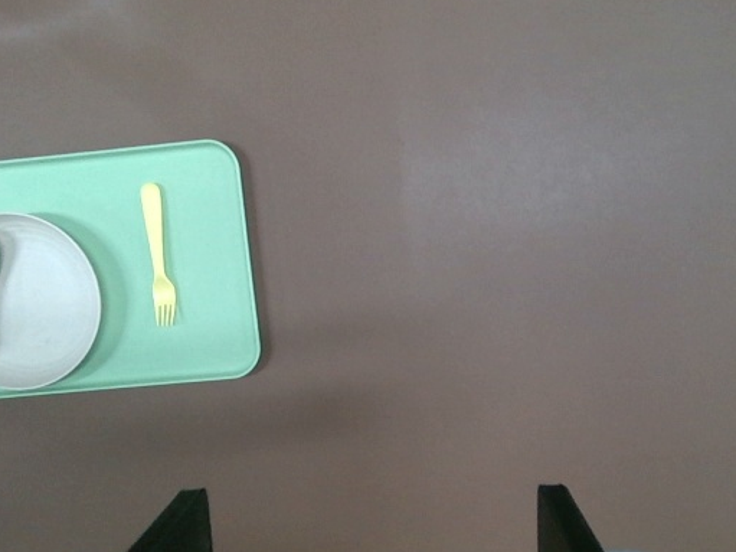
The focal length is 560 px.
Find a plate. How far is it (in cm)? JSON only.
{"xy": [41, 304], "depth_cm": 62.7}
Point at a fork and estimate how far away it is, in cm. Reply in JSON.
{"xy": [163, 288], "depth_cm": 62.4}
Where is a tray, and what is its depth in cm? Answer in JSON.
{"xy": [85, 192], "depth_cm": 61.8}
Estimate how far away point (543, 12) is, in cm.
58.5
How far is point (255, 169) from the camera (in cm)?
61.1
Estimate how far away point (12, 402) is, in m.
0.644
